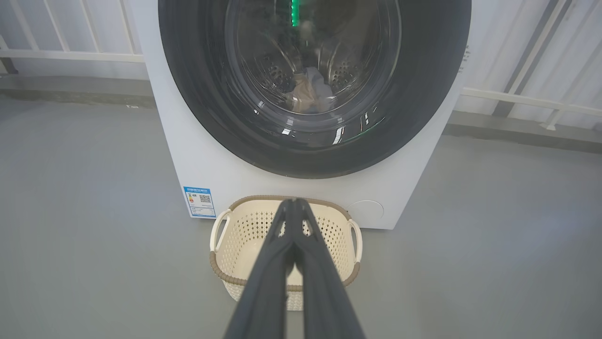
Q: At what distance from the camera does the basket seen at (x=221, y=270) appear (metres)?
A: 0.422 metres
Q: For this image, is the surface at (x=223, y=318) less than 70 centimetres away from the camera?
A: yes
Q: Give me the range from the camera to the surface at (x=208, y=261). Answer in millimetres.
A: 537 millimetres
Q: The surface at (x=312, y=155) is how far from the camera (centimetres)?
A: 45.1 centimetres
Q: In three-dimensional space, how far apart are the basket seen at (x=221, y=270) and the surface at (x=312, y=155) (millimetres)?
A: 273 millimetres
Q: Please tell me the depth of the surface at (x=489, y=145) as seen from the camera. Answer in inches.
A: 44.8 inches
